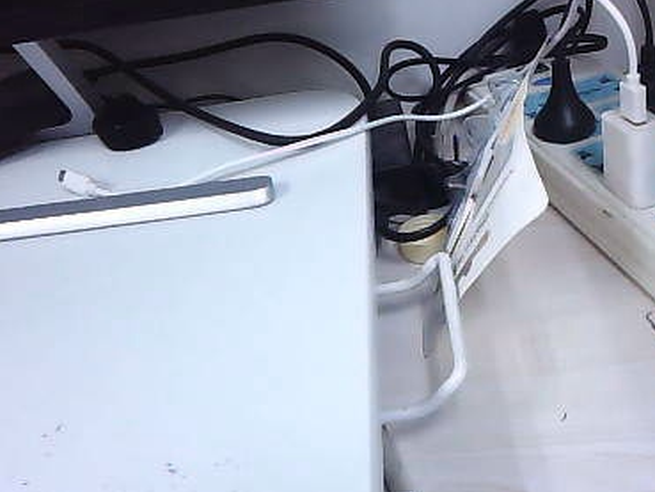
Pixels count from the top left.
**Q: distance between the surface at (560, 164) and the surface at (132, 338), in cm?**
25.5 cm

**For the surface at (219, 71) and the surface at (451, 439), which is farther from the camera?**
the surface at (219, 71)

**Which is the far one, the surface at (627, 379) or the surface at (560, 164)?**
the surface at (560, 164)

